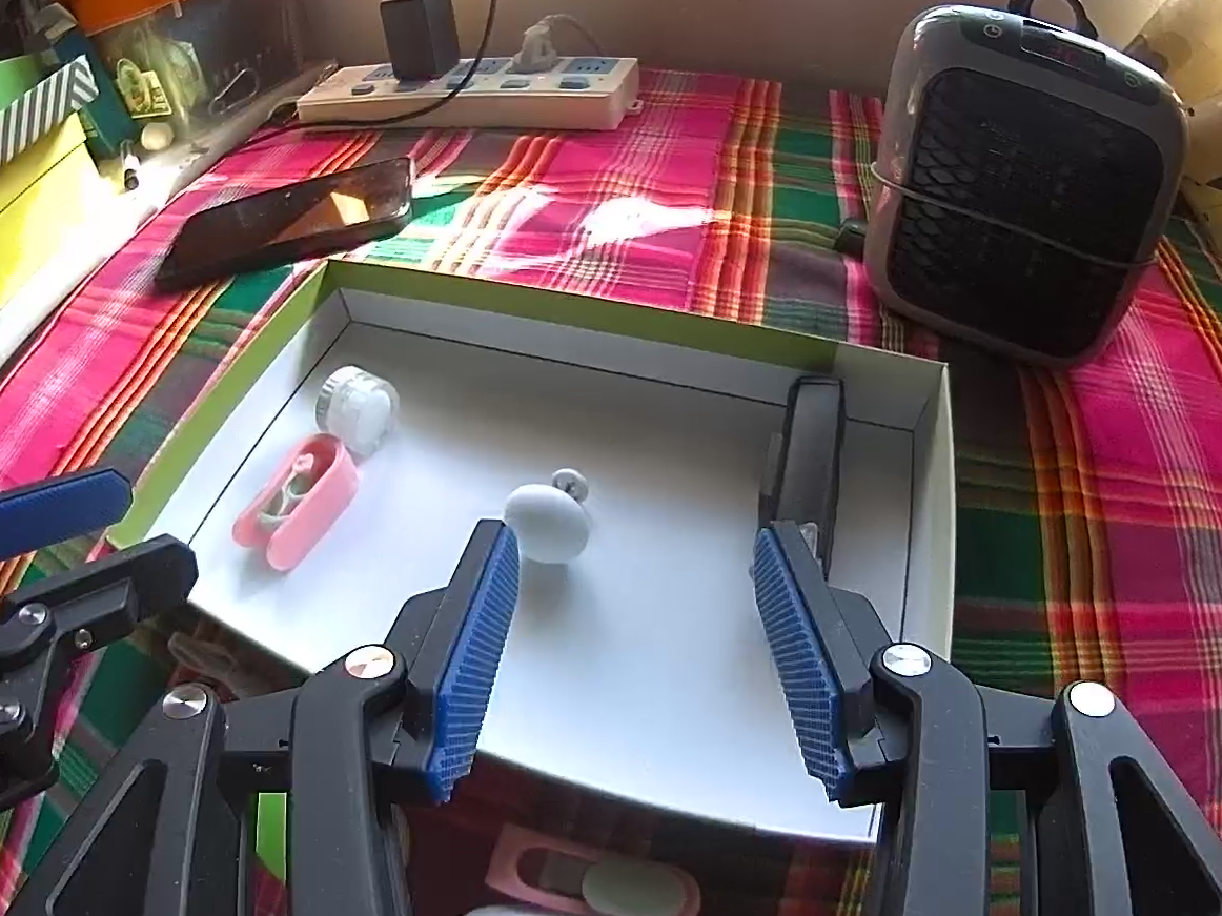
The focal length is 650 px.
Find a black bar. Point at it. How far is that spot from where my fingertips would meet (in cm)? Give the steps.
Where the fingertips would meet: pixel (635, 552), depth ≈ 12.9 cm
Black bar: pixel (811, 449), depth ≈ 18.3 cm
Forward = object depth - fingertip depth = 18.3 - 12.9 = 5.4 cm
Right of the fingertips ≈ 5.2 cm
Down from the fingertips ≈ -1.5 cm
Total distance = √(forward² + right² + down²) = √(5.4² + 5.2² + (-1.5)²) = 7.6 cm
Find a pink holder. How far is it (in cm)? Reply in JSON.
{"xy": [594, 878], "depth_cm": 11.0}
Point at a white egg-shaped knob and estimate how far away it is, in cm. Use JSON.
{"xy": [548, 523], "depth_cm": 17.7}
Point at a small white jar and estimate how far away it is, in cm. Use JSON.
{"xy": [358, 406], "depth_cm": 20.3}
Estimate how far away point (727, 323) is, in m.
0.209
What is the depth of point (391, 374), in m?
0.244
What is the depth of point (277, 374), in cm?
22.6
